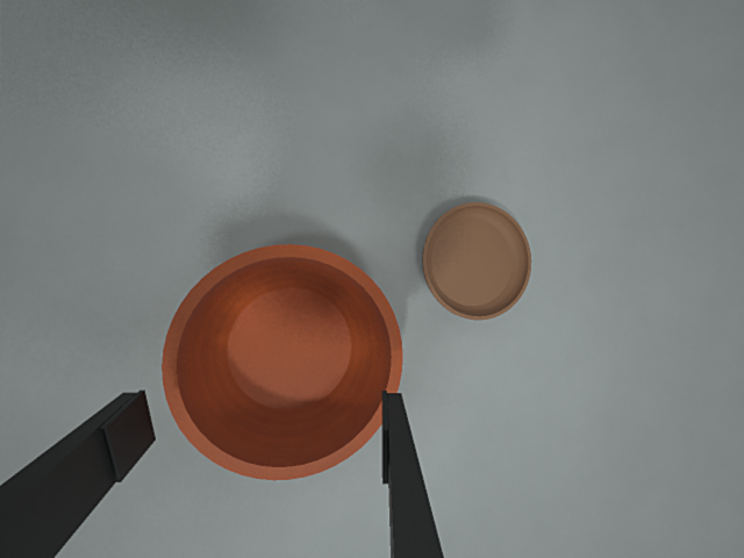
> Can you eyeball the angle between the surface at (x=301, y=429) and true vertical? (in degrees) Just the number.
33
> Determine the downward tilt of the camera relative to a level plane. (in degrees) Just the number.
78
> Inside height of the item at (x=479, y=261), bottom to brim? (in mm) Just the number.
6
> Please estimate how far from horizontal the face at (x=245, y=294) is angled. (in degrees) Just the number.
50
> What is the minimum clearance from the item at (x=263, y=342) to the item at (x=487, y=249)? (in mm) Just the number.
27
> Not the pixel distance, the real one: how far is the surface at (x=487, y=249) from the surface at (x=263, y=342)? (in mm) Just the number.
111
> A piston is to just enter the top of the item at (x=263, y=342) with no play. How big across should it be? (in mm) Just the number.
73
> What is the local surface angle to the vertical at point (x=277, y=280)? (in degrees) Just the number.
40
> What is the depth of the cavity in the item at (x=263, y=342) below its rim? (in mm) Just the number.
26
